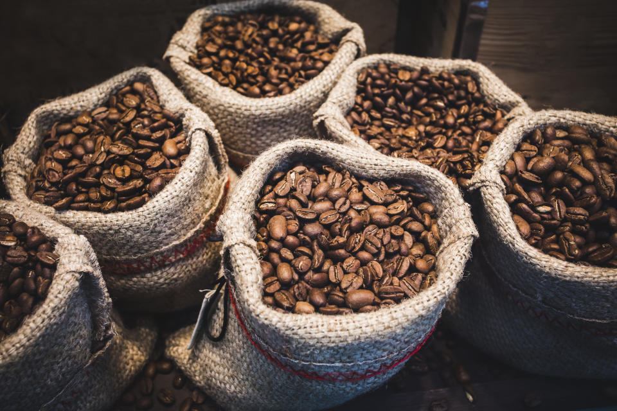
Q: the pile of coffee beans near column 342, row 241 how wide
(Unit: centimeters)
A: 8.6
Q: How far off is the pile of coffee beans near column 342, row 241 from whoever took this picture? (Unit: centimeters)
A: 26.2
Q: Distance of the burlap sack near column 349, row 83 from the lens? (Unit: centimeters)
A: 33.2
